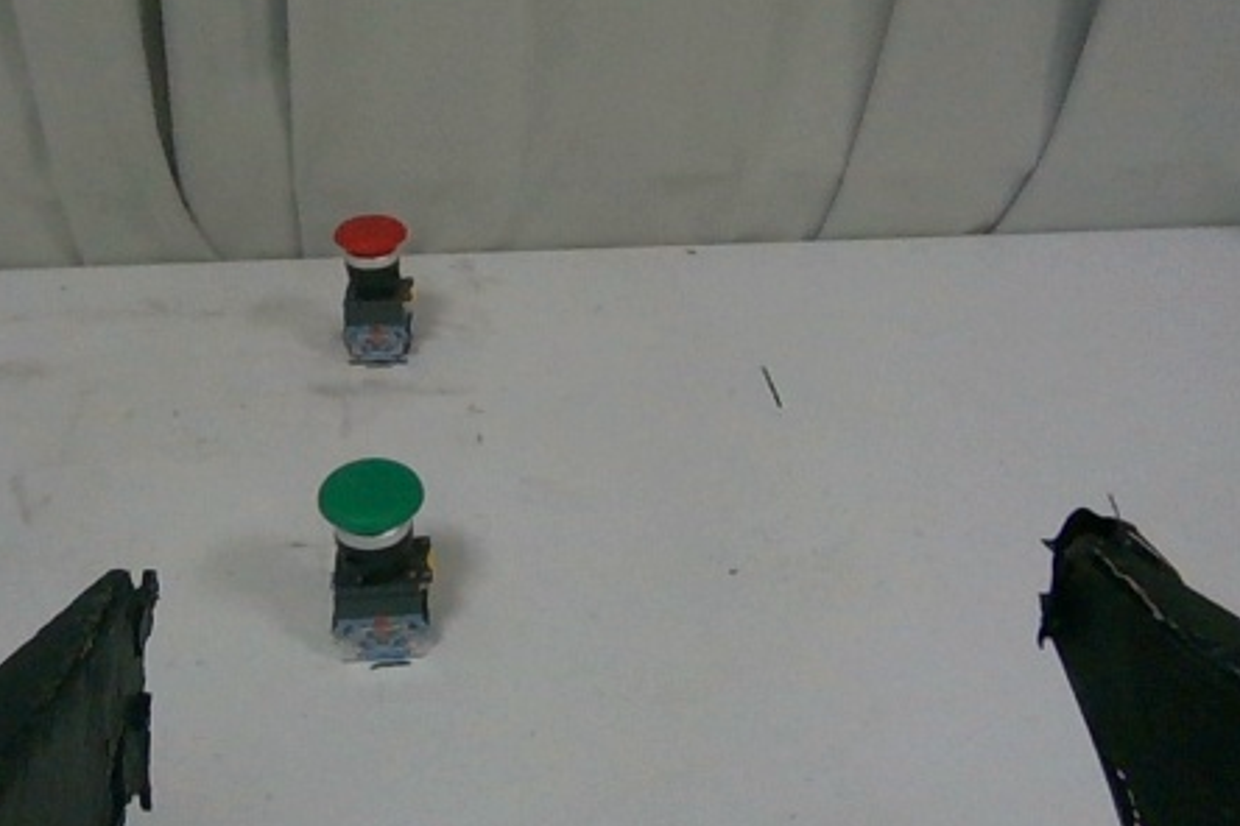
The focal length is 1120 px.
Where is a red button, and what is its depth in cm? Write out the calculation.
Pixel: (367, 235)
Edge pixels: (333, 237), (406, 237)
Apparent size = 406 - 333 = 73 px
True size: about 3.8 cm
Depth = focal length * true size / apparent size = 1120 * 3.8 / 73 = 58.3 cm
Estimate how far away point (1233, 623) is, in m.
0.084
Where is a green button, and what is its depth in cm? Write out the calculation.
Pixel: (372, 495)
Edge pixels: (319, 496), (423, 496)
Apparent size = 423 - 319 = 104 px
True size: about 3.7 cm
Depth = focal length * true size / apparent size = 1120 * 3.7 / 104 = 39.8 cm
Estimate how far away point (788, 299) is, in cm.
66.3
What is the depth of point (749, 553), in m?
0.479
